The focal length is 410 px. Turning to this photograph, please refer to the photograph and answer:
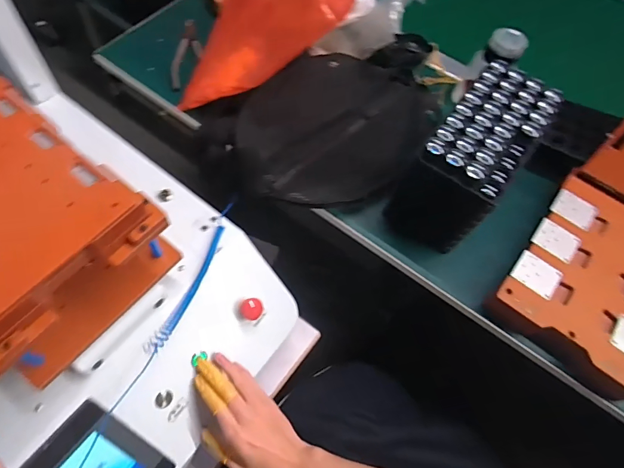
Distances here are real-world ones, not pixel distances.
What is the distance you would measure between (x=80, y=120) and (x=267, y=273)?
359 millimetres

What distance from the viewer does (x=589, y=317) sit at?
486 mm

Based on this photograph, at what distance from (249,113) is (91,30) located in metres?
0.991

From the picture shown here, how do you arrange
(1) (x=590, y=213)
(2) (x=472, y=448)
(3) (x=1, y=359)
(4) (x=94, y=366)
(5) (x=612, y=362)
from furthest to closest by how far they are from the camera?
(2) (x=472, y=448)
(1) (x=590, y=213)
(5) (x=612, y=362)
(4) (x=94, y=366)
(3) (x=1, y=359)

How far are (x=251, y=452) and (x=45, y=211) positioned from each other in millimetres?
345

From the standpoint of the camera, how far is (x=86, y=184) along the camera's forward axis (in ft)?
1.128

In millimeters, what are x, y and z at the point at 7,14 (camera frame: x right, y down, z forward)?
(-384, -276, 486)

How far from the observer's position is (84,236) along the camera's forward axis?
328 mm

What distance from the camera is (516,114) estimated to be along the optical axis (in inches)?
18.69

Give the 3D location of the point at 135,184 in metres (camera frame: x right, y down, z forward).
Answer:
(-0.242, -0.068, 0.541)

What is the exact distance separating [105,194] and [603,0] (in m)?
0.746

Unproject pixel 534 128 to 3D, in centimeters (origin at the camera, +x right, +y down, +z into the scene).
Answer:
(24.2, -11.6, 46.7)

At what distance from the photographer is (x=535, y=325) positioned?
47.7 cm

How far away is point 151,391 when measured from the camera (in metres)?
0.476

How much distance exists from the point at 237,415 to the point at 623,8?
0.743 m

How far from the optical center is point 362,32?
591 mm

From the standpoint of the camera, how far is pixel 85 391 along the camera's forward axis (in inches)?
16.80

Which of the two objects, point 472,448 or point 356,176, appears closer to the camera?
point 356,176

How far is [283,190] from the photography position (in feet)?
1.766

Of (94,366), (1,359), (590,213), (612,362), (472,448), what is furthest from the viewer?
(472,448)

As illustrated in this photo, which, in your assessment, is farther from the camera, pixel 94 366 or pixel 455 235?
pixel 455 235

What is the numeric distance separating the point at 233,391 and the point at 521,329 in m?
0.346

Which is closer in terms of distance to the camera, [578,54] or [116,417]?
[116,417]
